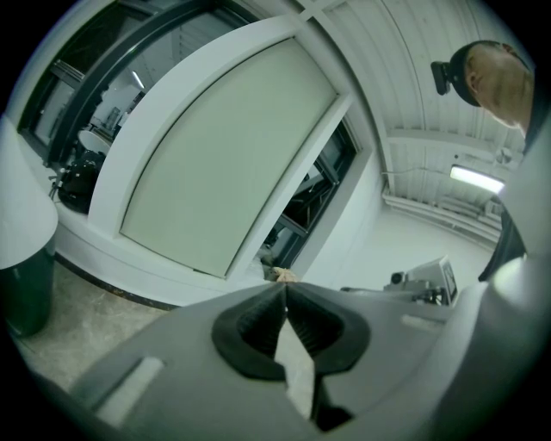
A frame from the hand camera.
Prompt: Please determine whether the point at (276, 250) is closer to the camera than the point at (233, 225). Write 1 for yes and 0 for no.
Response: 0

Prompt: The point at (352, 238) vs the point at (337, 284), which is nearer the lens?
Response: point at (352, 238)

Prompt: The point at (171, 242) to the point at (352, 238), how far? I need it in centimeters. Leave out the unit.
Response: 203

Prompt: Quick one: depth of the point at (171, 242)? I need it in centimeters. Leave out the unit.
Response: 64

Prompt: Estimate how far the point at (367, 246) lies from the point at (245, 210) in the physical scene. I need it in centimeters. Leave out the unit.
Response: 243

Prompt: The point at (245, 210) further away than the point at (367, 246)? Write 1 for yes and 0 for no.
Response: 0

